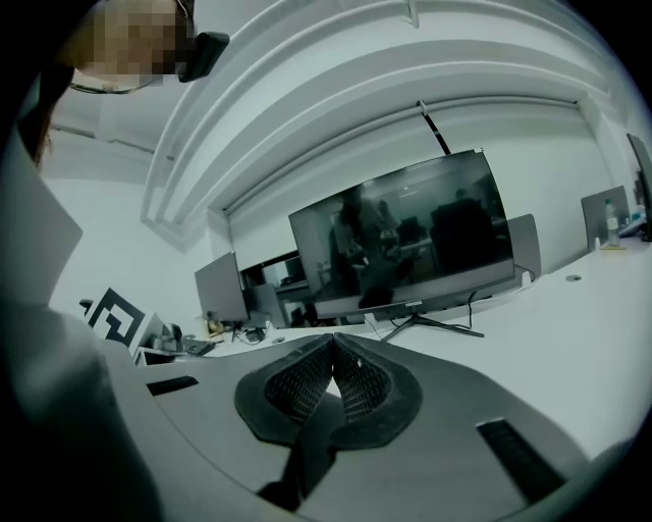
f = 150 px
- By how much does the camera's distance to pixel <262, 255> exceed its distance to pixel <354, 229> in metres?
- approximately 0.692 metres
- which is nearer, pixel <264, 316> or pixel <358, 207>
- pixel <358, 207>
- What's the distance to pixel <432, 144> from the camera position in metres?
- approximately 0.613 metres
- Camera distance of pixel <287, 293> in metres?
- approximately 1.124 metres
